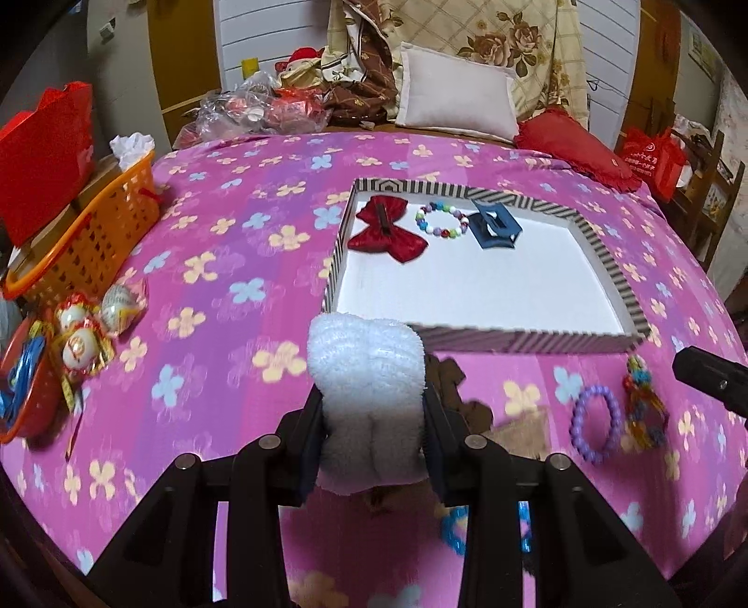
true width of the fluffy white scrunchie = 3.6 cm
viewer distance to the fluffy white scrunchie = 10.4 cm
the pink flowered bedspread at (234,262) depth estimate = 28.8 cm
